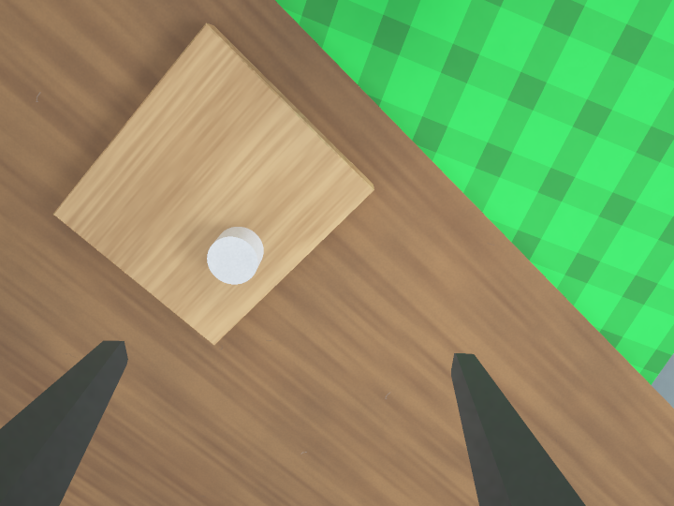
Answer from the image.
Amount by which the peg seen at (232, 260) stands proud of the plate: 0.4 in
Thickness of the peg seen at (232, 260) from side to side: 0.6 in
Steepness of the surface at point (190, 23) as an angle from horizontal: 0°
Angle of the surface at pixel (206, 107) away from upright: 90°
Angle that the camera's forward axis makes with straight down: 20°
